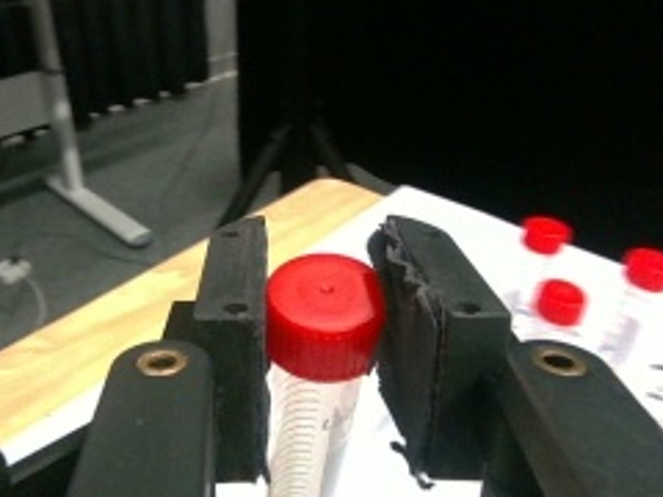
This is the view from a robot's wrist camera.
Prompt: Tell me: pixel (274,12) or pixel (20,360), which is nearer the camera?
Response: Pixel (20,360)

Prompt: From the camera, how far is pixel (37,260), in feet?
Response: Approx. 4.9 ft

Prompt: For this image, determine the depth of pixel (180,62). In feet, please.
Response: Approx. 8.0 ft

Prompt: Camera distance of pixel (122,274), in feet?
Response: Approx. 4.8 ft

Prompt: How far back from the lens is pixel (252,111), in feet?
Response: Approx. 4.9 ft

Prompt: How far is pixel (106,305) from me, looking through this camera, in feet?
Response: Approx. 1.5 ft

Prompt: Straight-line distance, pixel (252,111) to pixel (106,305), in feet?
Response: Approx. 3.6 ft

